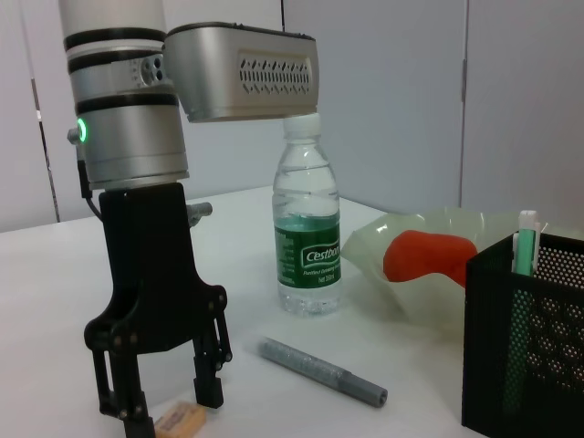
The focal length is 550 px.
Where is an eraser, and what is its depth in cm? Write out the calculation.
Location: (181, 418)
Endpoints: (158, 419), (205, 419)
Size in pixels = 205 - 158 = 47 px
Physical size ~ 2.9 cm
Distance = focal length * physical size / size in pixels = 550 * 2.9 / 47 = 33.9 cm
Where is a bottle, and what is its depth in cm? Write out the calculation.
Location: (307, 224)
Endpoints: (272, 216), (340, 212)
Size in pixels = sqrt((340 - 272)**2 + (216 - 212)**2) = 68 px
Physical size ~ 5.9 cm
Distance = focal length * physical size / size in pixels = 550 * 5.9 / 68 = 47.7 cm
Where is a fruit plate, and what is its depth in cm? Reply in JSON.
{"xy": [422, 298], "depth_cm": 43.8}
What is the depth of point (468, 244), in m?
0.494
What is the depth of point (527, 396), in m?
0.309
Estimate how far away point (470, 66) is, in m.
0.634
